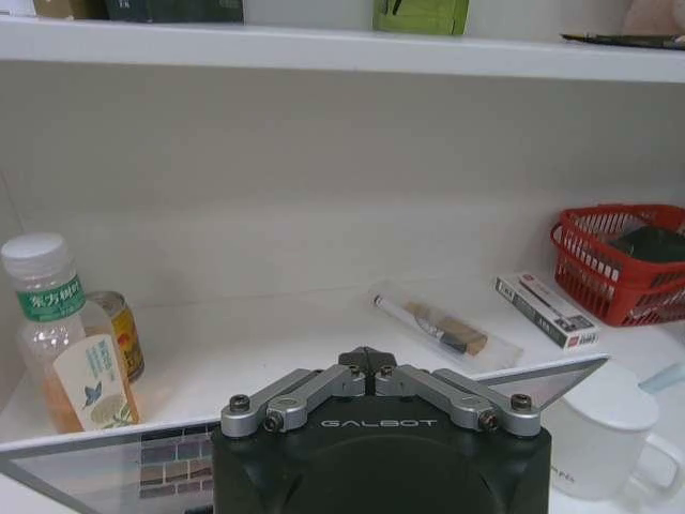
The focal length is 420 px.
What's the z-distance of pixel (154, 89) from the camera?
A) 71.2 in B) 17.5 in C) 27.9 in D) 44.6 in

B

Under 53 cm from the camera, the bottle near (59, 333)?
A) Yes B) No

A

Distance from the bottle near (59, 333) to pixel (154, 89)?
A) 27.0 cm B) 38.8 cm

A

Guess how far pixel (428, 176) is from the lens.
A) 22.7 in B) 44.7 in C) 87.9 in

A

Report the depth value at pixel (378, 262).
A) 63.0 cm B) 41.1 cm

A

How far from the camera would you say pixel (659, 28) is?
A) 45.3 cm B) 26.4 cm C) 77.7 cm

A

